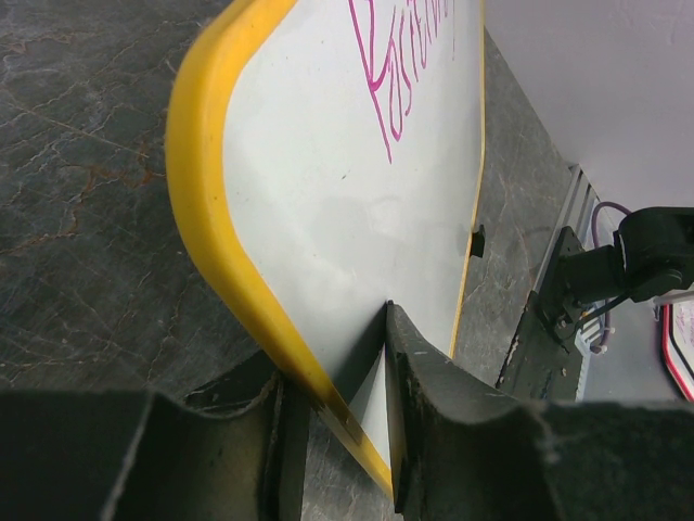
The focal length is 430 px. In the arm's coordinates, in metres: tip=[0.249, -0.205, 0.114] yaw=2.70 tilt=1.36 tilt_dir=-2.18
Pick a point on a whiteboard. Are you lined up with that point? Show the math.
Whiteboard: pixel (352, 136)
Going straight down, the gripper lands at: (347, 317)
Gap right in the image: about -0.035 m
Gap up in the image: about 0.029 m
Image right, in the arm's axes = (cos(yaw), sin(yaw)) = (cos(2.70), sin(2.70)) = (-0.904, 0.427)
Image up, in the arm's axes = (-sin(yaw), cos(yaw)) = (-0.427, -0.904)
Move = gap right * image right + gap up * image up = -0.035 * (-0.904, 0.427) + 0.029 * (-0.427, -0.904) = (0.019, -0.041) m
Target = tip + move = (0.249, -0.205) + (0.019, -0.041) = (0.268, -0.246) m
Length of the move = sqrt(0.019^2 + (-0.041)^2) = 0.045 m
Lined up (within 0.02 m)? 0.045 >= 0.02, so no
